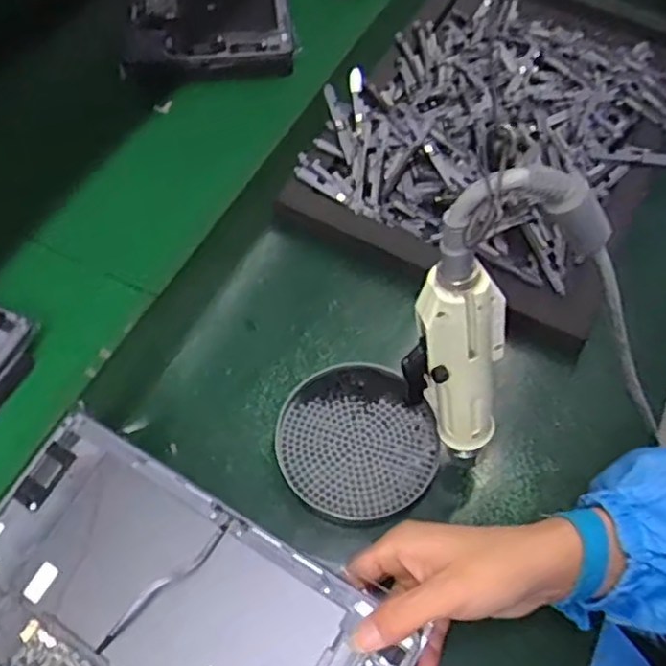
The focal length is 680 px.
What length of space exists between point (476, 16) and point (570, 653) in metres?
0.584

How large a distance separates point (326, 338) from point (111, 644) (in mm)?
256

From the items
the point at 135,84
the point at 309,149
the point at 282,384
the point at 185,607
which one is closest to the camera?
the point at 185,607

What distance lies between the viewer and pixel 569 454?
49.3 cm

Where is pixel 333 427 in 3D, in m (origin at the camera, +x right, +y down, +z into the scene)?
(0.000, 0.068, 0.491)

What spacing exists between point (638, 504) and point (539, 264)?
0.739 ft

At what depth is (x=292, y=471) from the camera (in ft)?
1.557

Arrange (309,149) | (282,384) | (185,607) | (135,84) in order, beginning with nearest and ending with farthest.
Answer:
(185,607) → (282,384) → (309,149) → (135,84)

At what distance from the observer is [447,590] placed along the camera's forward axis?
357 millimetres

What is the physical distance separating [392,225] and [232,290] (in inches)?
5.59

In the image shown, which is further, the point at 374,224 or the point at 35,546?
the point at 374,224

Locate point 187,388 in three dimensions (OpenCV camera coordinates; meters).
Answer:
(-0.108, 0.041, 0.511)

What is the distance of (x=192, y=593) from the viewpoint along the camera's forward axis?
0.393m

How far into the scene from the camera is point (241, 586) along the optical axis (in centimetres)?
39.1

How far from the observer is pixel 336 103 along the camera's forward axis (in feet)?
2.007

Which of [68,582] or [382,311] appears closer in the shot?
[68,582]

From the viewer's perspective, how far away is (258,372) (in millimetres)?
524

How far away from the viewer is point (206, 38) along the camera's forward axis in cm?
68.4

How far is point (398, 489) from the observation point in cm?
47.1

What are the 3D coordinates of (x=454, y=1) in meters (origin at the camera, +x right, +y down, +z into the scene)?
(0.128, -0.348, 0.712)

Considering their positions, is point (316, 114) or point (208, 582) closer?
point (208, 582)

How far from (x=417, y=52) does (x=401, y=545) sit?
0.473 meters

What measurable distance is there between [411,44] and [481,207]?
44.1cm
